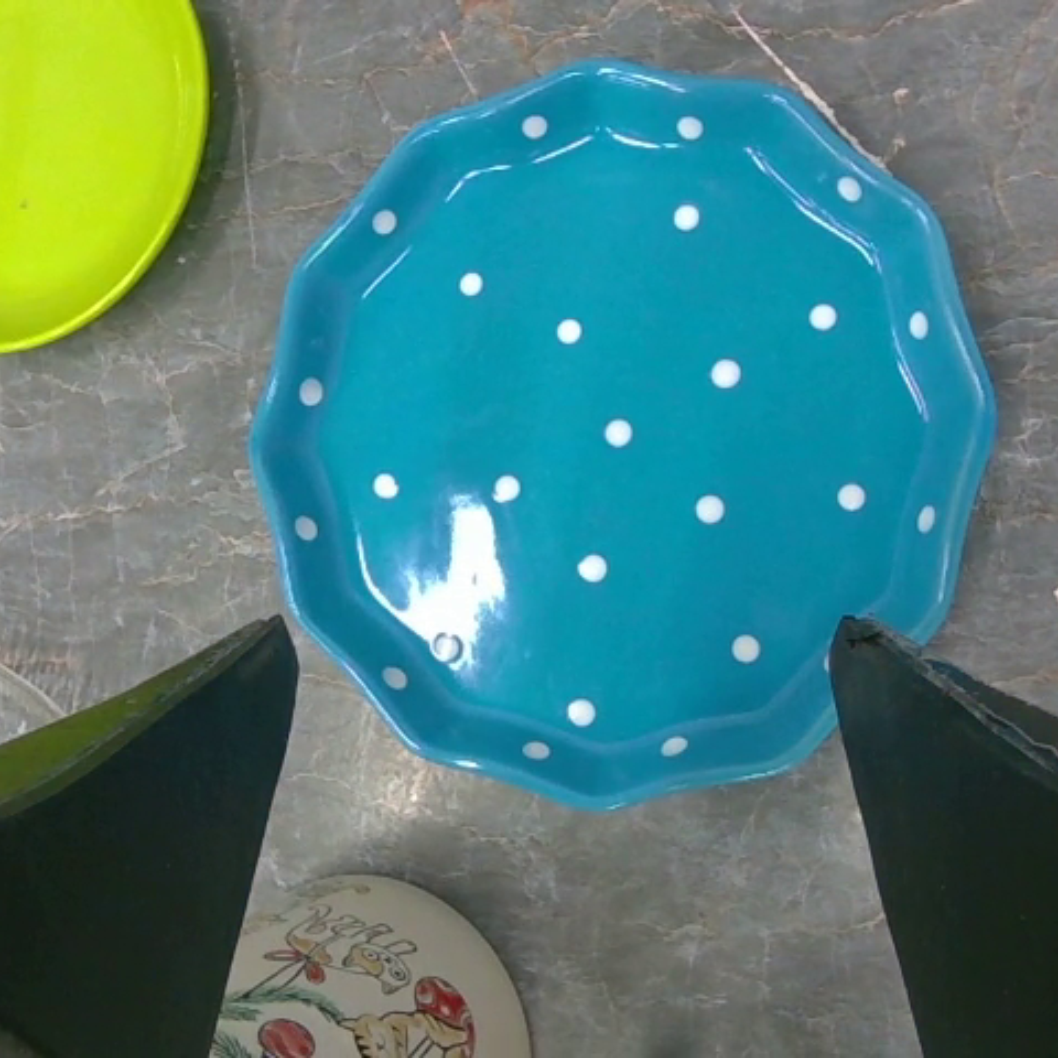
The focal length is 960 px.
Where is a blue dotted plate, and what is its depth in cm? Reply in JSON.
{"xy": [624, 430], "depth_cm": 26.3}
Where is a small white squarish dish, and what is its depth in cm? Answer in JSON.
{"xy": [371, 979], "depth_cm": 22.3}
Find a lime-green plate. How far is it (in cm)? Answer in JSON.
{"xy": [14, 109], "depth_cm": 32.2}
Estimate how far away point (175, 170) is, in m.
0.30
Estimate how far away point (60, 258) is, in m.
0.32
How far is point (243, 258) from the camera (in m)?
0.30
